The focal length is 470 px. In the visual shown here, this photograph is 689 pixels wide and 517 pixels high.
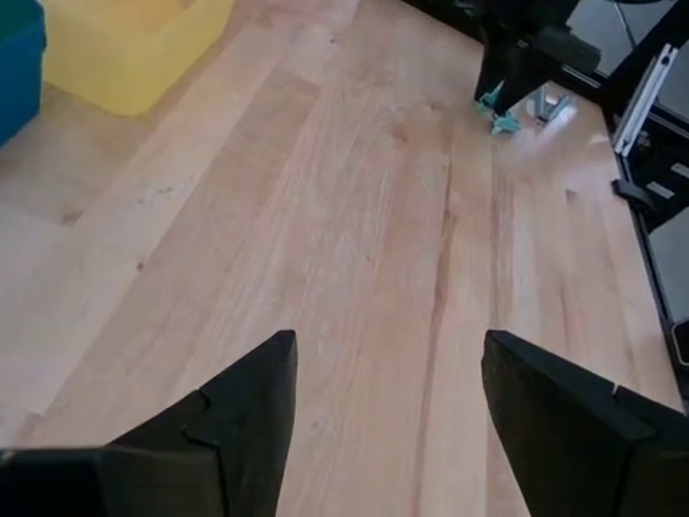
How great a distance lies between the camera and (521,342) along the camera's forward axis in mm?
95

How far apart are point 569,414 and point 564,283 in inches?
14.66

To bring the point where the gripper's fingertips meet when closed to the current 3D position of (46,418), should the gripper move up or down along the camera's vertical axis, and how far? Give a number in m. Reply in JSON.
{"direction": "down", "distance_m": 0.053}

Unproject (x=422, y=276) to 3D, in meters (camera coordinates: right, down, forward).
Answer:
(0.058, 0.014, 0.348)

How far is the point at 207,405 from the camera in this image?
6.9 centimetres

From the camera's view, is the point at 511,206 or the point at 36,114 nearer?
the point at 36,114

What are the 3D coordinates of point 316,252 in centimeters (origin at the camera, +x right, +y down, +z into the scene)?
(-2.0, -0.4, 32.4)

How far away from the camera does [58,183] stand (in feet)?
0.92

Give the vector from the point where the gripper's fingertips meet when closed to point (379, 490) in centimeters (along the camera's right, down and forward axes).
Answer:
(0.9, 10.3, 13.6)

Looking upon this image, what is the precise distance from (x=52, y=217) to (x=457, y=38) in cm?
55.5

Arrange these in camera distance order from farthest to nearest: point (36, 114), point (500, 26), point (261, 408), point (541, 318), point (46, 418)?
point (500, 26) → point (541, 318) → point (36, 114) → point (46, 418) → point (261, 408)

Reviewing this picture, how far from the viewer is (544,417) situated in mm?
77

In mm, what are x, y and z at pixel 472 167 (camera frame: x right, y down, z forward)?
(126, -90, 460)

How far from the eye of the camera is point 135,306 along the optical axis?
255 millimetres

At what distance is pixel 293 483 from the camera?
0.23 m

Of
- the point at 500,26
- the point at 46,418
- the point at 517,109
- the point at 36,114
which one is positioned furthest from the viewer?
the point at 517,109

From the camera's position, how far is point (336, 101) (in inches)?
17.25

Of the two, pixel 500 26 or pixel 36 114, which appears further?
pixel 500 26

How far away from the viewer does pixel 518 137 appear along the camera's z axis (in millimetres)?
531

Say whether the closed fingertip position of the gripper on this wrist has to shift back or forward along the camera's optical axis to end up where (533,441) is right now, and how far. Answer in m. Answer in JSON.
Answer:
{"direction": "back", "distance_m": 0.028}

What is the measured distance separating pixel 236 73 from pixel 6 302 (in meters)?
0.27

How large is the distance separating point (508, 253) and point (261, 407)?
36.3cm

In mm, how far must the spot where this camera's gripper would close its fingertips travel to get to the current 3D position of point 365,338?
191

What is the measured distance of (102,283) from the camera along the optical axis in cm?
25.5

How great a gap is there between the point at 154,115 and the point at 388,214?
19.2cm

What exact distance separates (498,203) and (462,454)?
0.25 m

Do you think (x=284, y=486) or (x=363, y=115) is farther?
(x=363, y=115)
